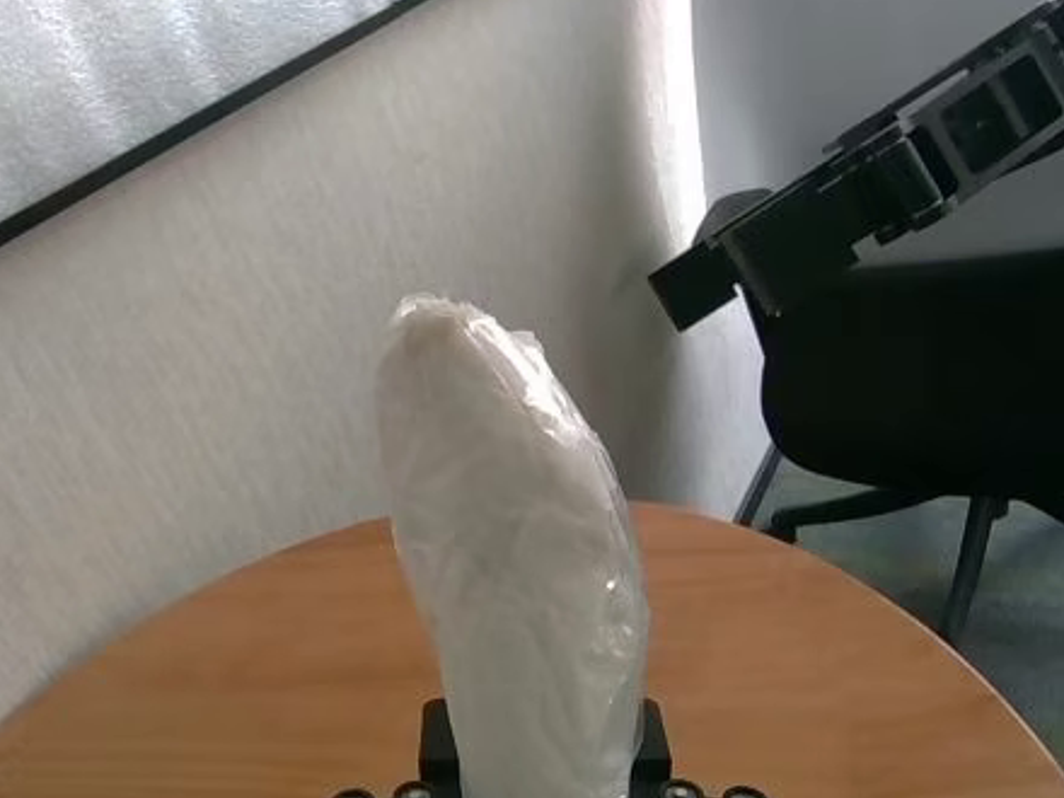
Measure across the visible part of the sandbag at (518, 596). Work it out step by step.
Actual span ~ 3.7 cm
Edge pixels: (423, 619), (641, 567)
Apparent span = sqrt((641 - 423)**2 + (619 - 567)**2) = 224 px
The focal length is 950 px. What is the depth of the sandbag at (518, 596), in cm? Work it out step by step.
Distance = focal length * actual span / apparent span = 950 * 3.7 / 224 = 15.7 cm
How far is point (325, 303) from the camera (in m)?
0.787
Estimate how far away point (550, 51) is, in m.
1.051
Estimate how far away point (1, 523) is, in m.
0.570
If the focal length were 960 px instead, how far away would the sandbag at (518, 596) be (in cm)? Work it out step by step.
Distance = focal length * actual span / apparent span = 960 * 3.7 / 224 = 15.9 cm
